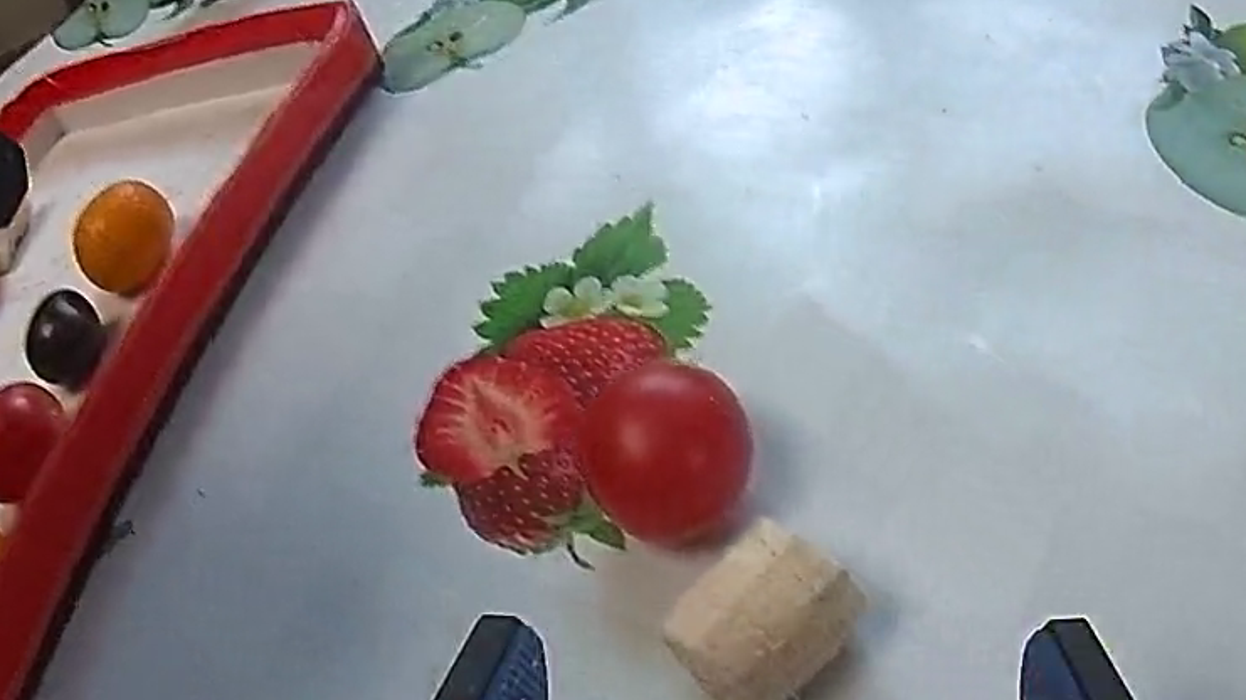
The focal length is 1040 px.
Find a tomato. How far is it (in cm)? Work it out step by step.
Pixel: (661, 446)
Edge pixels: (603, 387), (729, 513)
Apparent span = sqrt((729 - 603)**2 + (513 - 387)**2) = 178 px
True span ~ 3.2 cm
Depth = focal length * true span / apparent span = 1040 * 3.2 / 178 = 18.7 cm
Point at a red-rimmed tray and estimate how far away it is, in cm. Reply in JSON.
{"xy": [36, 591], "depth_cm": 19.0}
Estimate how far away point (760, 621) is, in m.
0.154
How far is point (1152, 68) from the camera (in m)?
0.259
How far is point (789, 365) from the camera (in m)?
0.215
